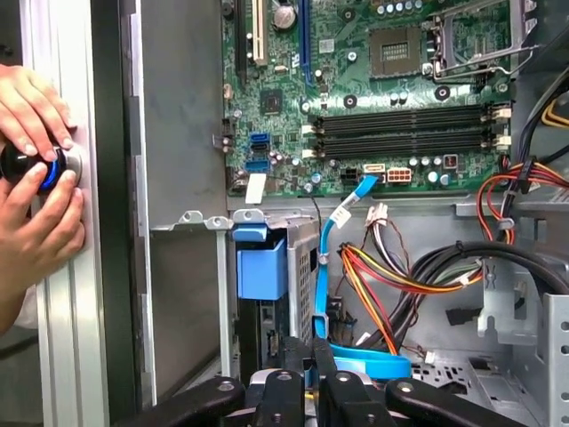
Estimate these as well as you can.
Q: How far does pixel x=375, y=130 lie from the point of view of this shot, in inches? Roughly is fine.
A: 12 in
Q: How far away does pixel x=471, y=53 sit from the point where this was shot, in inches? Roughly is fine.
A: 11 in
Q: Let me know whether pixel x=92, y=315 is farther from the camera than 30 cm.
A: Yep
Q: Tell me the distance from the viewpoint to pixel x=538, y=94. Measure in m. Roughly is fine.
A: 0.28 m
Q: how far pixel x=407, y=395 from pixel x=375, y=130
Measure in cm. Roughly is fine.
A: 24 cm
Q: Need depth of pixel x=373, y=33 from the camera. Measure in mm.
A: 299 mm
